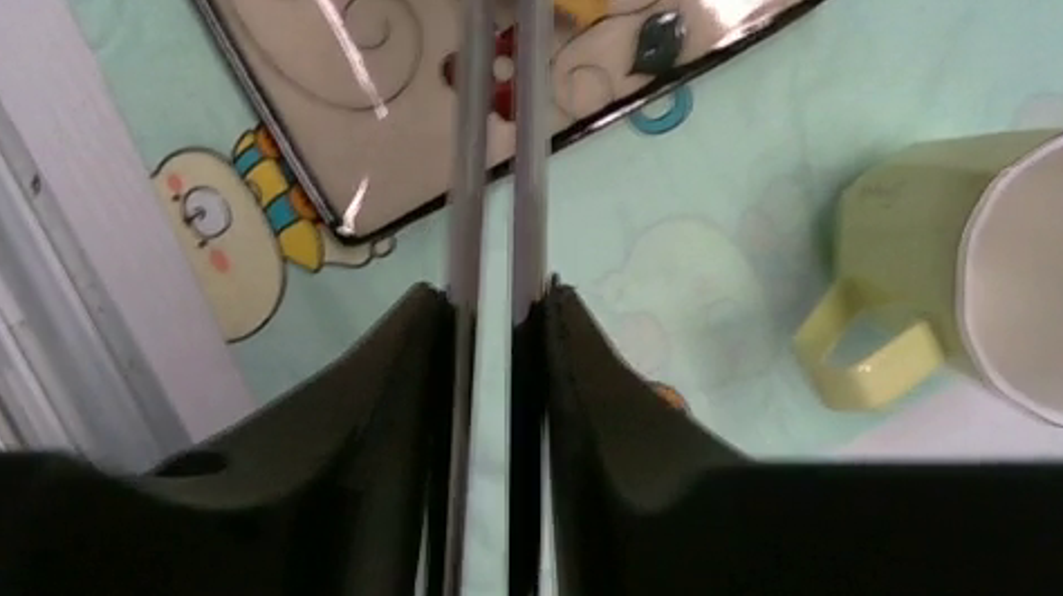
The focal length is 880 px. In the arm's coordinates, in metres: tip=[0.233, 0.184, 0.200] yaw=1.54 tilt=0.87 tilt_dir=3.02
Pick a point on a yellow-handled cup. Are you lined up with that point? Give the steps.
Yellow-handled cup: at (1048, 261)
Where the gripper would land if it went straight down: (464, 236)
Gap right in the picture ≈ 0.161 m
Gap up in the picture ≈ -0.001 m
Picture right, in the arm's axes = (cos(yaw), sin(yaw)) = (cos(1.54), sin(1.54)) = (0.031, 1.000)
Picture up, in the arm's axes = (-sin(yaw), cos(yaw)) = (-1.000, 0.031)
Move = gap right × picture right + gap up × picture up = 0.161 × (0.031, 1.000) + (-0.001) × (-1.000, 0.031) = (0.006, 0.161) m
Goal = tip + move = (0.233, 0.184) + (0.006, 0.161) = (0.239, 0.345) m
Distance to move = √(0.006² + 0.161²) = 0.161 m
Lined up (within 0.02 m)? 0.161 ≥ 0.02, so no
